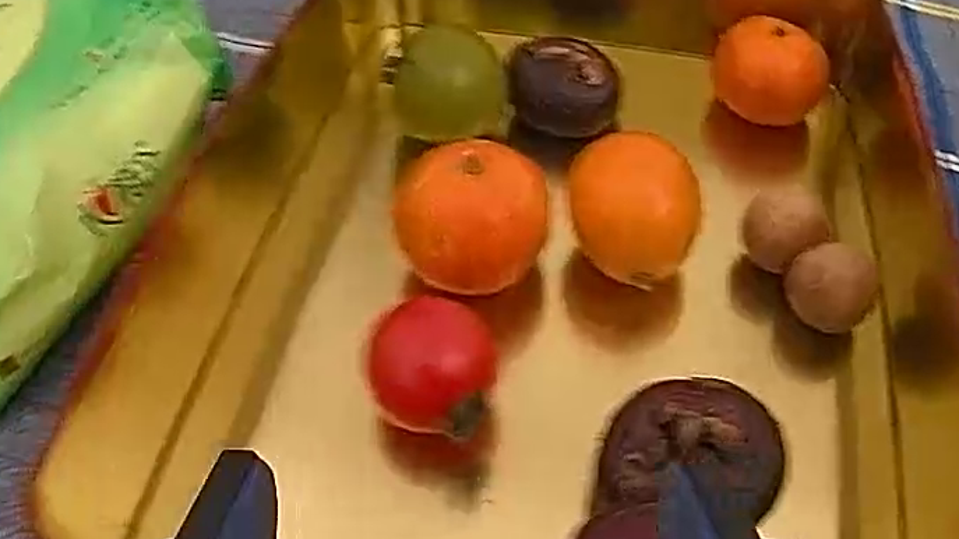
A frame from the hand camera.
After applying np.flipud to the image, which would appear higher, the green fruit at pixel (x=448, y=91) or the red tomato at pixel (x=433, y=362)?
The red tomato
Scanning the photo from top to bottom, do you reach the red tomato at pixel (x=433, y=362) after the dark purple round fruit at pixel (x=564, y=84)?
Yes
